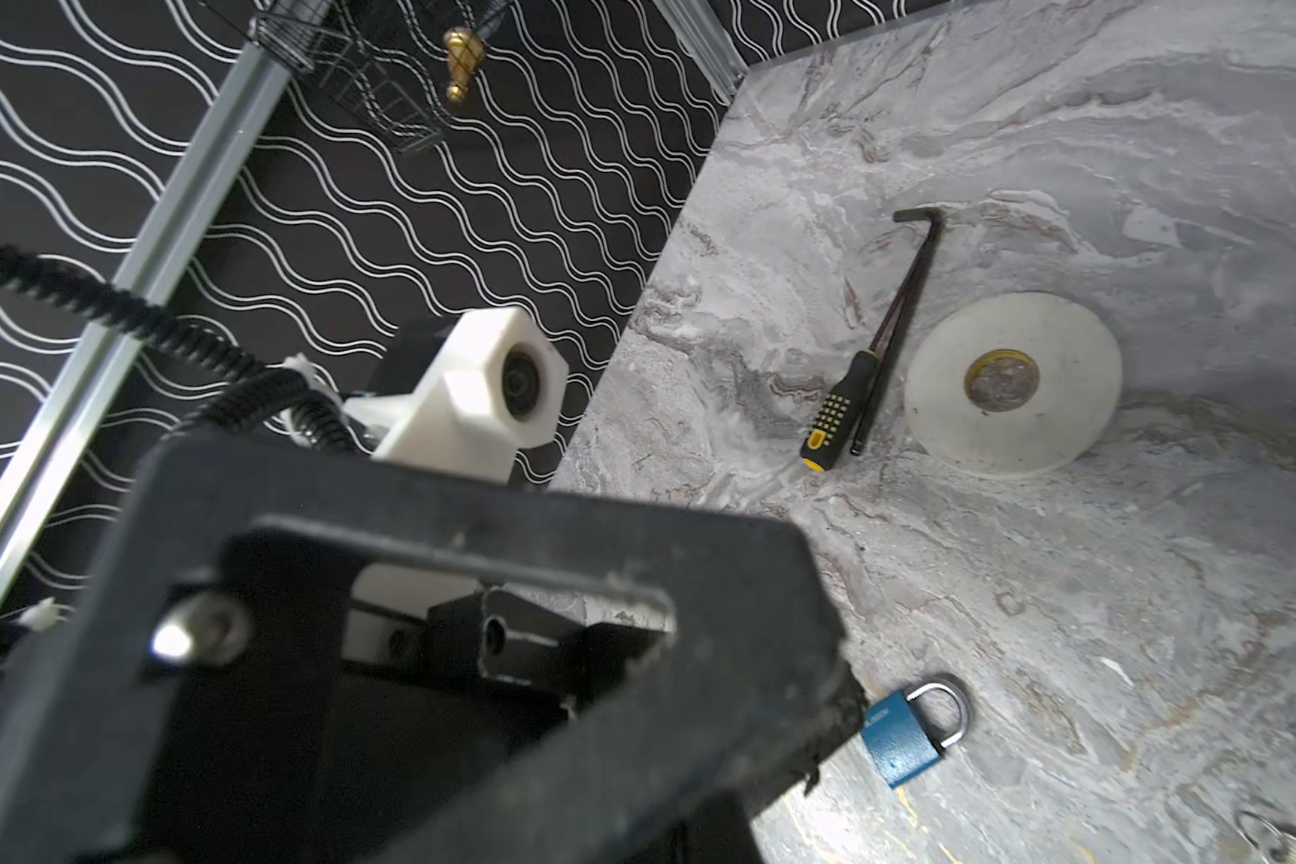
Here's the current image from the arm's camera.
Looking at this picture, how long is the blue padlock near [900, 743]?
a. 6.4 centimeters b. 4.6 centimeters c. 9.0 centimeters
a
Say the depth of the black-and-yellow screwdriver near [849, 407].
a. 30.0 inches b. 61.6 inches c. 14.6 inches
c
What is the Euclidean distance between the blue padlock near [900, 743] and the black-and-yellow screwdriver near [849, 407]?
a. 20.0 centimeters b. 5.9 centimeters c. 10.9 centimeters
a
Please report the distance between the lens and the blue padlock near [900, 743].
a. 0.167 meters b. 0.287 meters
b
